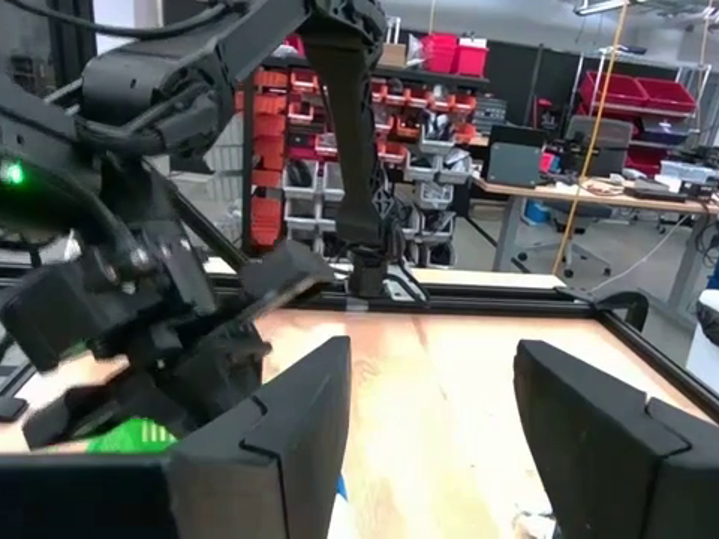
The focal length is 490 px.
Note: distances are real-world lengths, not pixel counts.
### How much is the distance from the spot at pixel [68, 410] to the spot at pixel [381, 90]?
Just about 207.1 centimeters.

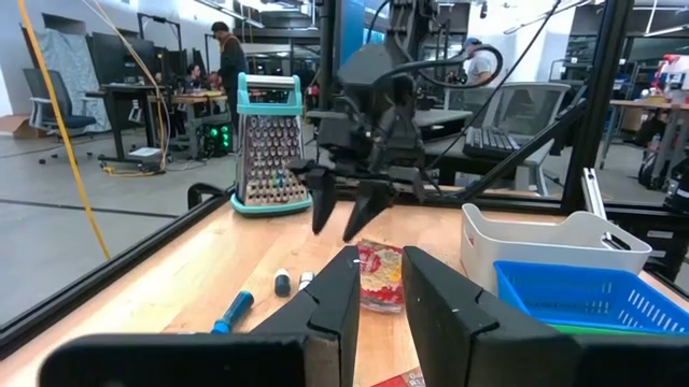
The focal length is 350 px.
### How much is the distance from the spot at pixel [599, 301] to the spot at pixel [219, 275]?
Just about 46.1 centimeters.

